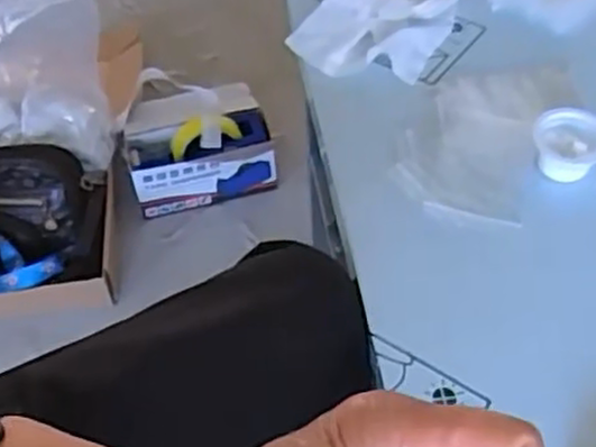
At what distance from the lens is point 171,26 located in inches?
58.30

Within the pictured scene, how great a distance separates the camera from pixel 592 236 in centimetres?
53.5

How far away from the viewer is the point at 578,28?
671 millimetres

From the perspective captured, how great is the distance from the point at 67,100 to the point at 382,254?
25.80 inches

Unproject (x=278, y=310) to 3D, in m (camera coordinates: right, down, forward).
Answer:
(-0.012, 0.051, 0.450)

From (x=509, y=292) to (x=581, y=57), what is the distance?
23.0 cm

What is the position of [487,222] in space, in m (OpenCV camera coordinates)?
(0.132, 0.001, 0.549)

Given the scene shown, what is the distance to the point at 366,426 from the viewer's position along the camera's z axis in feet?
0.731

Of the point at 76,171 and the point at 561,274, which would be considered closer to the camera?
the point at 561,274

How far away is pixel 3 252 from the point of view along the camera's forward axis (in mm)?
1026

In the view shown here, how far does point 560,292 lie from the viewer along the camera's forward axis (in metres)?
0.515

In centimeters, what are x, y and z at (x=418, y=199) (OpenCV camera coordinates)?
(8.5, -1.6, 55.9)

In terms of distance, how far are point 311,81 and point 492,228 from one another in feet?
0.650

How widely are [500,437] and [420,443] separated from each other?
0.91 inches

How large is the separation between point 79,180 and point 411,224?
1.990ft

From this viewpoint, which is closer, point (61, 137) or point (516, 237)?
point (516, 237)

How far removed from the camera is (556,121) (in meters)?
0.566

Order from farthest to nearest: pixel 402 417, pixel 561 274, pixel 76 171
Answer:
pixel 76 171 > pixel 561 274 > pixel 402 417

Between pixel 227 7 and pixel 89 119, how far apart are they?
0.576 meters

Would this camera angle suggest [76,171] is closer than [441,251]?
No

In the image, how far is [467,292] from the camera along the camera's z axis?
531mm

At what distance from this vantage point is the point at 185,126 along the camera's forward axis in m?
1.118

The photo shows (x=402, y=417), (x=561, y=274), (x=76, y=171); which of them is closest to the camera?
(x=402, y=417)
